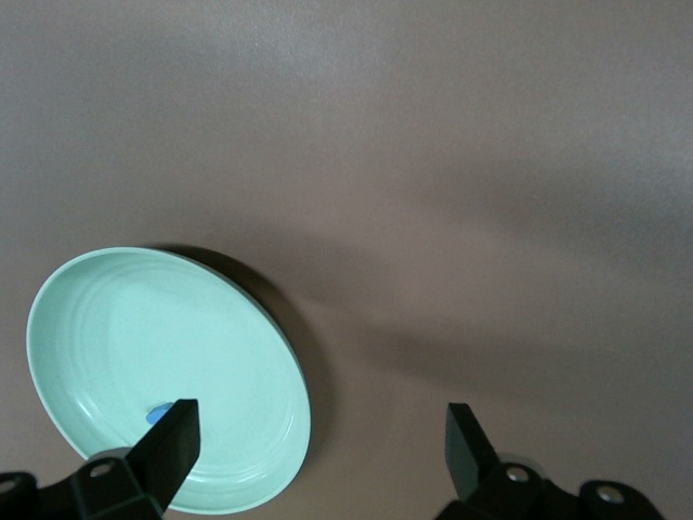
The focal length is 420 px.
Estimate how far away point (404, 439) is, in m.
0.271
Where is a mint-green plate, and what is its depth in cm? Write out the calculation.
Location: (138, 329)
Opposite edges: (34, 299), (306, 453)
Size in the image = √((306 - 34)² + (453 - 299)²) = 313 px
Physical size ≈ 19.6 cm
Distance = focal length · physical size / size in the image = 420 · 19.6 / 313 = 26.3 cm
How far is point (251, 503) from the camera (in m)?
0.283
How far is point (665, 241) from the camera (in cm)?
20.1
